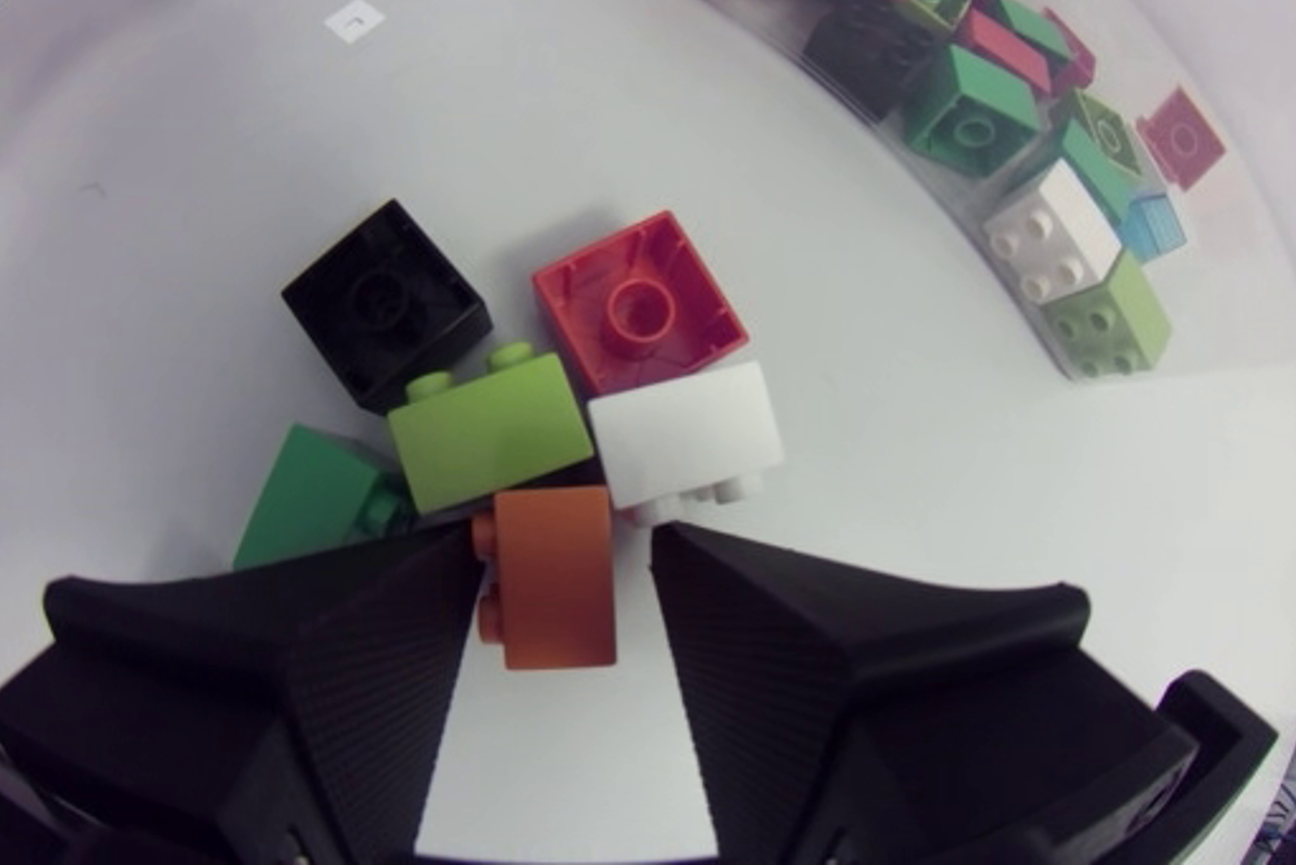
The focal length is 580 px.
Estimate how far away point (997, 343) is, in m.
0.135
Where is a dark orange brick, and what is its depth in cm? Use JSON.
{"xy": [554, 577], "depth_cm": 11.7}
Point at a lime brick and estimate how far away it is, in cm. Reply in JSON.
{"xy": [490, 435], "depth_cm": 9.6}
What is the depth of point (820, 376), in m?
0.132
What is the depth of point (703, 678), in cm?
8.7
